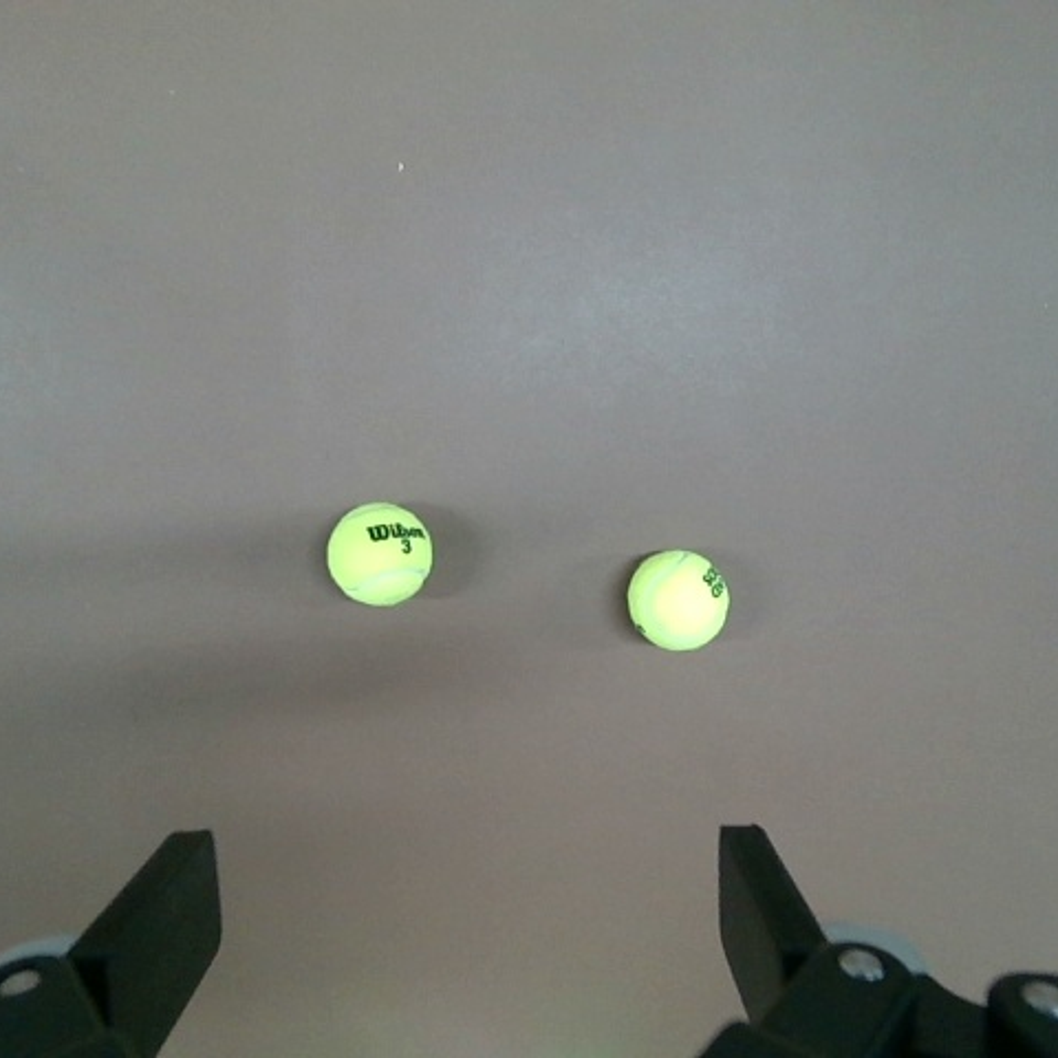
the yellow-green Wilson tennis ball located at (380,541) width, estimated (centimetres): 6.6
